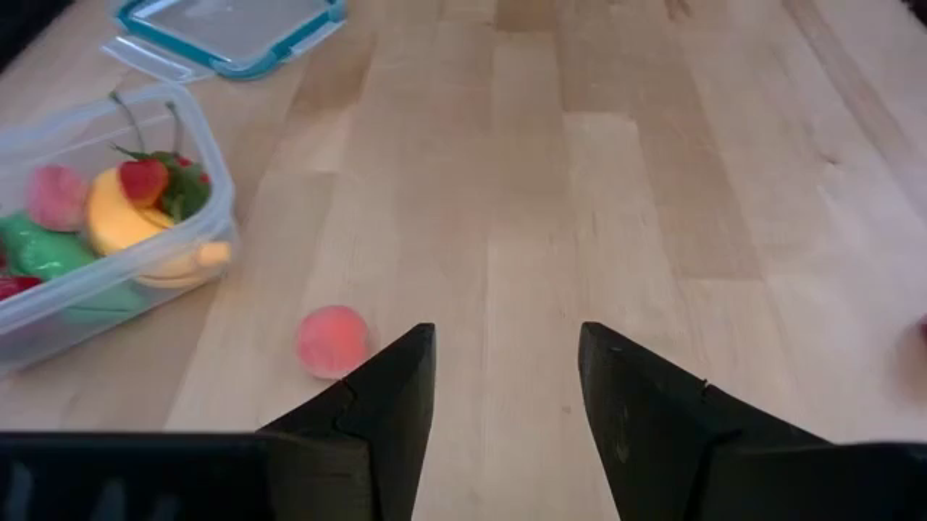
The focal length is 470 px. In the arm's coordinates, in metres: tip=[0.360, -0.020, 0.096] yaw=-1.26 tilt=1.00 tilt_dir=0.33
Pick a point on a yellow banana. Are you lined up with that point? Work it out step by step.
Yellow banana: at (128, 217)
Spot straight below the gripper: (501, 464)
Error right in the picture ≈ -0.180 m
Error up in the picture ≈ 0.105 m
Picture right, in the arm's axes = (cos(yaw), sin(yaw)) = (cos(-1.26), sin(-1.26)) = (0.306, -0.952)
Picture up, in the arm's axes = (-sin(yaw), cos(yaw)) = (0.952, 0.306)
Move = error right · picture right + error up · picture up = -0.180 · (0.306, -0.952) + 0.105 · (0.952, 0.306) = (0.045, 0.203) m
Goal = tip + move = (0.360, -0.020) + (0.045, 0.203) = (0.405, 0.183) m
Length of the move = √(0.045² + 0.203²) = 0.208 m
Lined up (within 0.02 m)? 0.208 ≥ 0.02, so no
